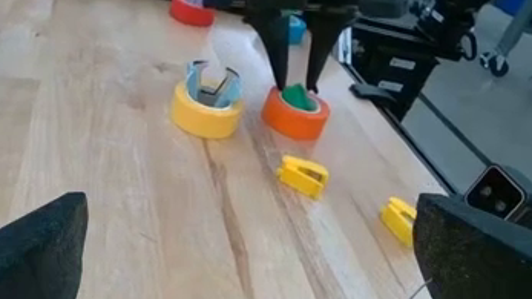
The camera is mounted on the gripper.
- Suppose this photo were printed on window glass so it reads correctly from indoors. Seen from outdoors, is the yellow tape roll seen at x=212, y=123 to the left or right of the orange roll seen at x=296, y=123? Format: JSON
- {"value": "right"}
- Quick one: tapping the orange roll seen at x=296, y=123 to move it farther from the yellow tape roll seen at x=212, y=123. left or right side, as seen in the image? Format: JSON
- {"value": "left"}
